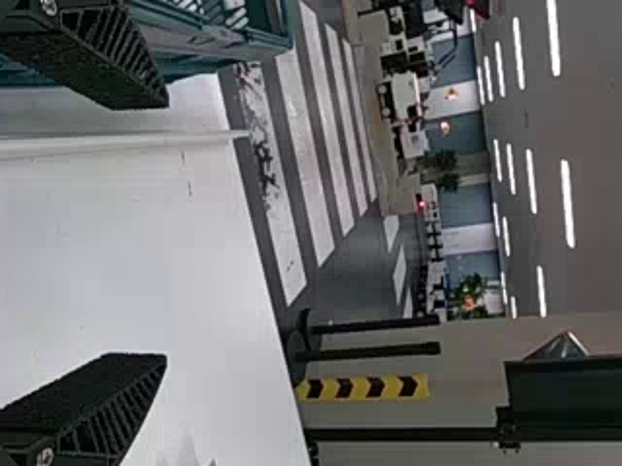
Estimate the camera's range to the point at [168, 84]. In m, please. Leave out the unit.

0.50

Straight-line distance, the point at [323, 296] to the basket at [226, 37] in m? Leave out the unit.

3.12

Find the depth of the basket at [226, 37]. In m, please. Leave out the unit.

0.31

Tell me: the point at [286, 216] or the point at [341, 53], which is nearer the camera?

point at [286, 216]

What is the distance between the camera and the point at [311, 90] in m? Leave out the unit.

3.83

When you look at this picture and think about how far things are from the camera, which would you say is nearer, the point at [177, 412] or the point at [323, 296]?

point at [177, 412]

